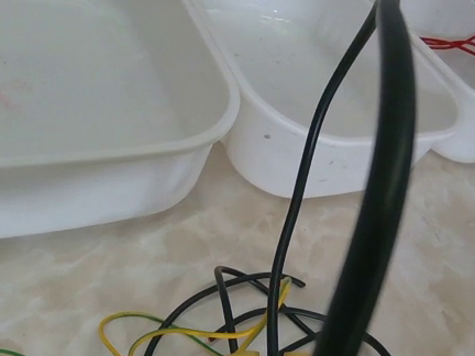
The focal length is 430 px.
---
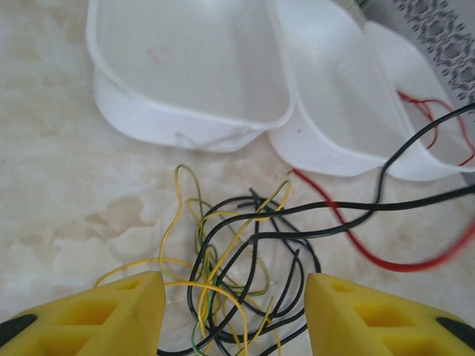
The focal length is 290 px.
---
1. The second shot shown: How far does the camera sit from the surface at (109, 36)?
25.8 centimetres
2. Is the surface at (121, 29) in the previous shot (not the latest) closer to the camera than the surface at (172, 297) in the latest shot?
no
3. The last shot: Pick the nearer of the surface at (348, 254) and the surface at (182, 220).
the surface at (182, 220)
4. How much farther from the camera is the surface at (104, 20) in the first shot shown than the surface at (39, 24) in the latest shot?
10.6 centimetres
